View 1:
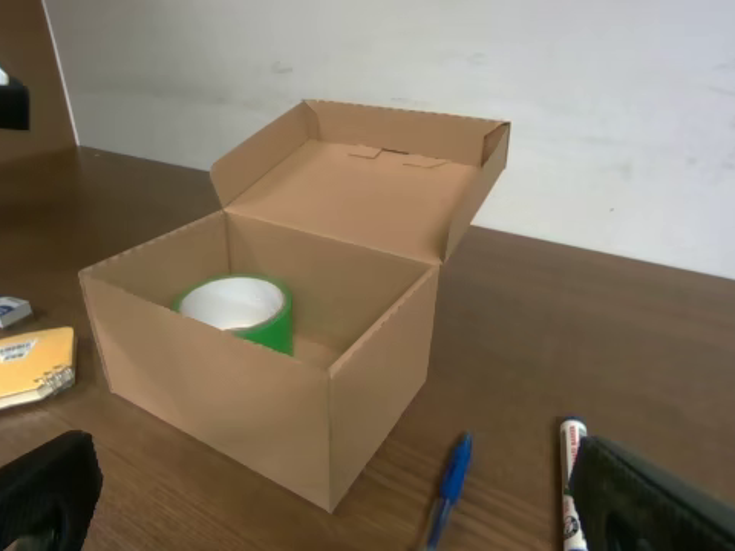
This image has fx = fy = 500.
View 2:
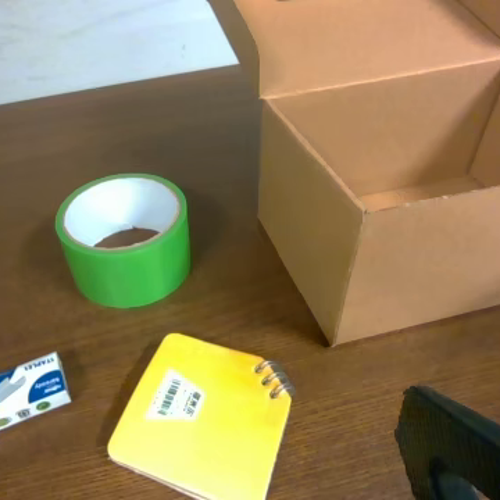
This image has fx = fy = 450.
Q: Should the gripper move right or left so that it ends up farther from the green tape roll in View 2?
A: right
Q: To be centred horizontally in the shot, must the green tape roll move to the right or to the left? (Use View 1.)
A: right
